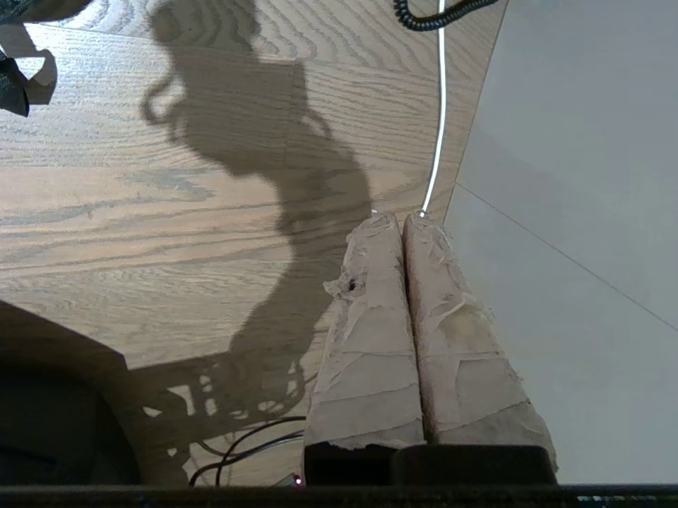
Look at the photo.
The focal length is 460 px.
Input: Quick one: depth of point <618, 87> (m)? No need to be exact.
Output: 0.46 m
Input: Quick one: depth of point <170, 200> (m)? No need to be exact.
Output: 0.55 m
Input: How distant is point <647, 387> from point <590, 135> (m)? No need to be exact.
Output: 0.28 m
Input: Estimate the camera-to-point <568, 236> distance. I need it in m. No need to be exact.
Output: 0.52 m
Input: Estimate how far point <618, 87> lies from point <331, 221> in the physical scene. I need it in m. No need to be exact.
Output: 0.38 m
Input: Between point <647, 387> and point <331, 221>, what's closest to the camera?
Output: Point <647, 387>
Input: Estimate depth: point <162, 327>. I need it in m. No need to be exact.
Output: 0.63 m
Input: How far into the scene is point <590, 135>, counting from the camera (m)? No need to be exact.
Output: 0.49 m
